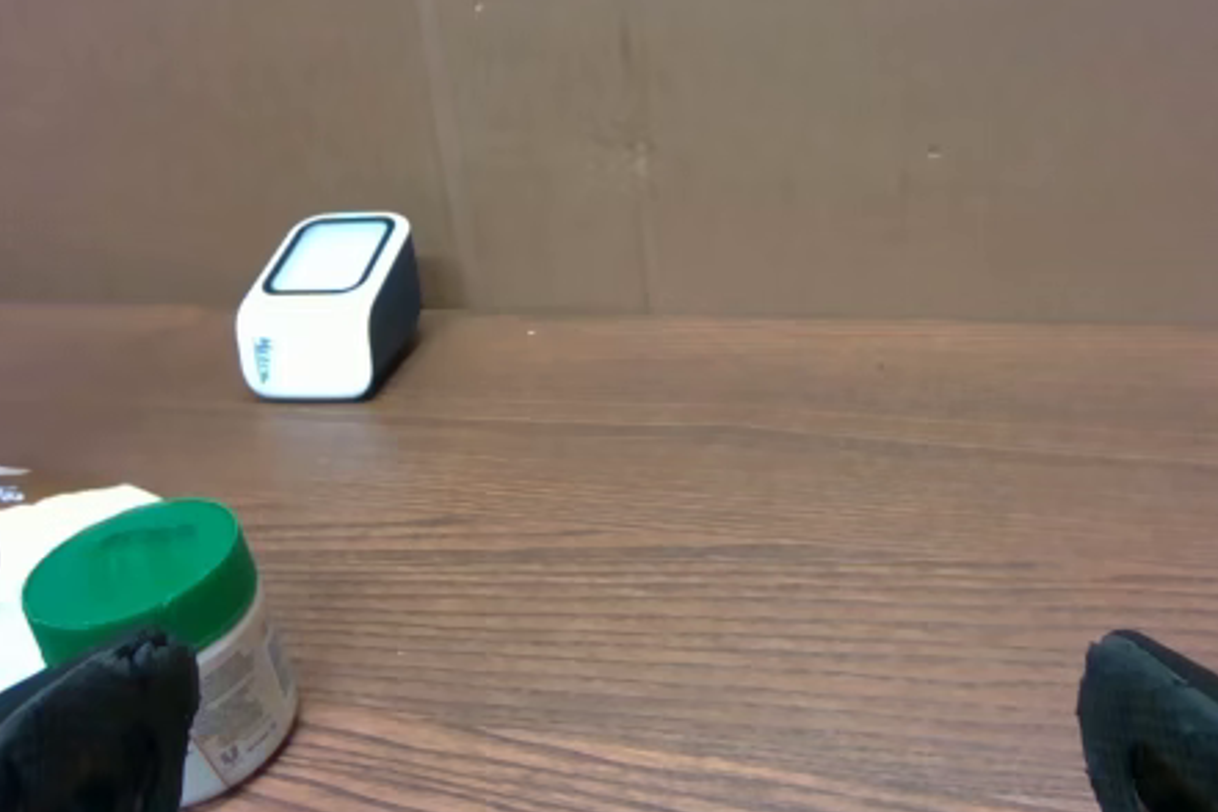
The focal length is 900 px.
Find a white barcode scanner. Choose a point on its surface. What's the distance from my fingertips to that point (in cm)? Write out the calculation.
Where the fingertips would meet: at (653, 672), depth ≈ 9.5 cm
White barcode scanner: at (327, 310), depth ≈ 54.9 cm
Forward = object depth - fingertip depth = 54.9 - 9.5 = 45.4 cm
Right of the fingertips ≈ -20.1 cm
Down from the fingertips ≈ -5.5 cm
Distance = √(forward² + right² + down²) = √(45.4² + (-20.1)² + (-5.5)²) = 50.0 cm
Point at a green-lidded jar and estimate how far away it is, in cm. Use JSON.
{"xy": [156, 570], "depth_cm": 28.5}
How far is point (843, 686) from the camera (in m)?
0.33
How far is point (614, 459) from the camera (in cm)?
48.1
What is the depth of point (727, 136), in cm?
59.3
